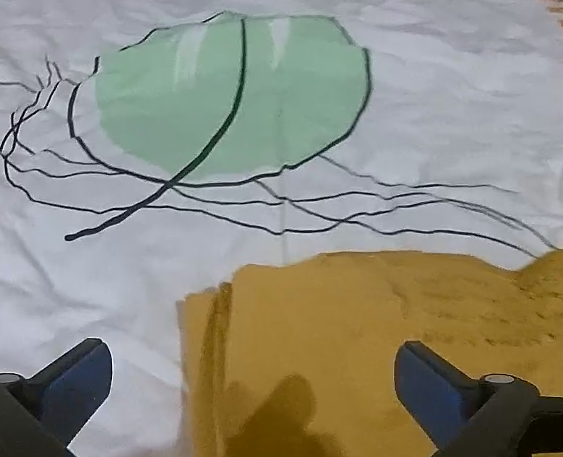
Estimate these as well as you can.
Identify whichever of point (182,372) and point (92,262) lies farther from the camera. Answer in a sentence. -> Point (92,262) is more distant.
Distance, point (453,33) to point (55,196)? Tell me briefly. -> Close to 14.4 inches.
From point (274,297), how far is point (193,112)? Answer in a sentence. -> It's about 6.7 inches.
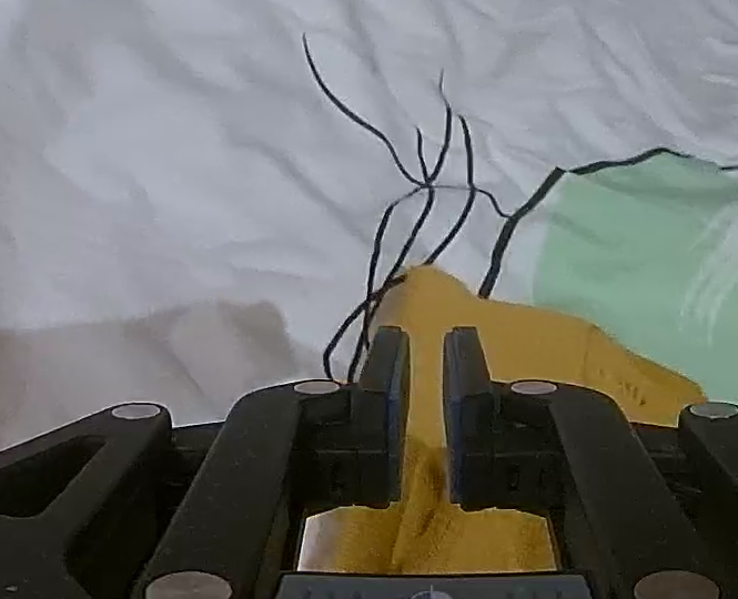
Identify whichever of point (594,455) and point (13,58) lies farther from the camera. Answer in a sentence. -> Point (13,58) is more distant.
Distance, point (214,596) to point (168,587)? Tell me briefly. -> Close to 0.2 inches.
From point (648,104), how far is point (13,58)? Answer in a sentence. -> It's about 10.5 inches.
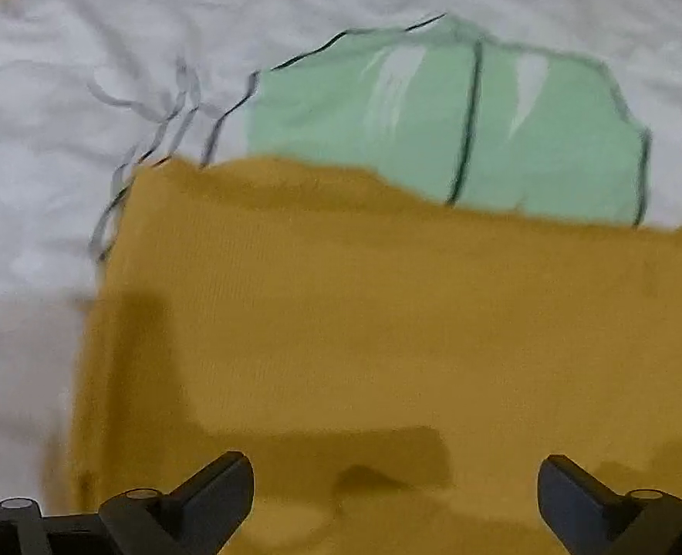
Identify whichever of point (491,382) and point (438,536) lies farther from the camera. Answer in a sentence. -> Point (491,382) is more distant.
Distance, point (649,64) to point (120,272)? Tell me briefly. -> Close to 13.5 inches.
From point (595,119), how far is point (148,282)? Answer in a sentence. -> It's about 9.3 inches.
